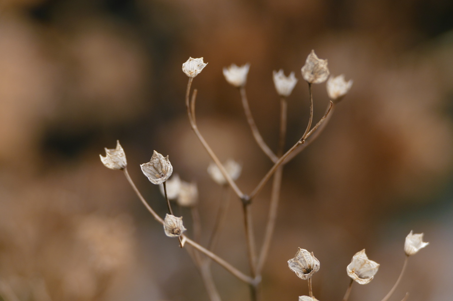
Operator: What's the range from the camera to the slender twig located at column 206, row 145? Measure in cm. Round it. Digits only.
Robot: 8
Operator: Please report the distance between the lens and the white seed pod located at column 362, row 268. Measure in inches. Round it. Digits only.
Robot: 3
